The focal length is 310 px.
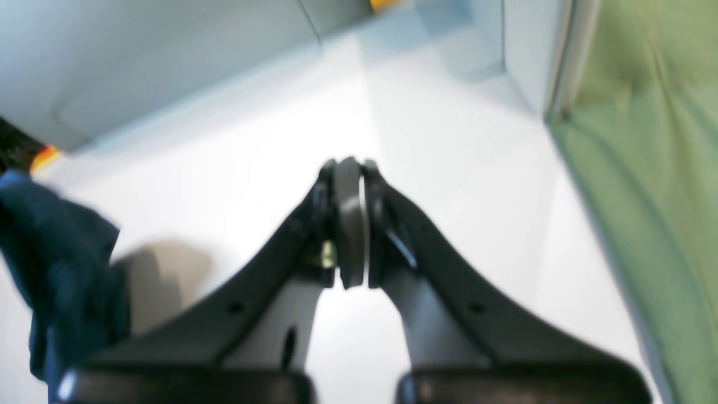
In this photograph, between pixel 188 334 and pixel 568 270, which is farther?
pixel 568 270

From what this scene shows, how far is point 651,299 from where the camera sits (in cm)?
21.5

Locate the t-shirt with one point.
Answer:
(56, 269)

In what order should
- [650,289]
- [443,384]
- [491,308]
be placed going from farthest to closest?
[650,289] → [491,308] → [443,384]

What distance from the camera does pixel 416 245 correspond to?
0.252 ft

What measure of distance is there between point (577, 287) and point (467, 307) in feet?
0.784

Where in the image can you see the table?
[225,168]

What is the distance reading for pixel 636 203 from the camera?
0.243m

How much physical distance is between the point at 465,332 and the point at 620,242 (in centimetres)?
26.3

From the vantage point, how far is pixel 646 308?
21.5 cm

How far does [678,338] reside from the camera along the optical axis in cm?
20.0

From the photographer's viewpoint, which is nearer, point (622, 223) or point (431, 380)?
point (431, 380)

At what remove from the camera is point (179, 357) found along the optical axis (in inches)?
1.84

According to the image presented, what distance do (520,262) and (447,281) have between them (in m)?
0.233

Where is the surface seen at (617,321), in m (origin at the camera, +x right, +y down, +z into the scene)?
(0.186, 0.086, 0.220)

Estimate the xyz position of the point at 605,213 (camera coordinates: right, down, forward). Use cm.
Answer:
(20.2, 0.9, 25.1)

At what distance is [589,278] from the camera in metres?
0.239

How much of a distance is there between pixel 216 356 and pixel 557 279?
0.894 feet

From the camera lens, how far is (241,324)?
0.054 meters
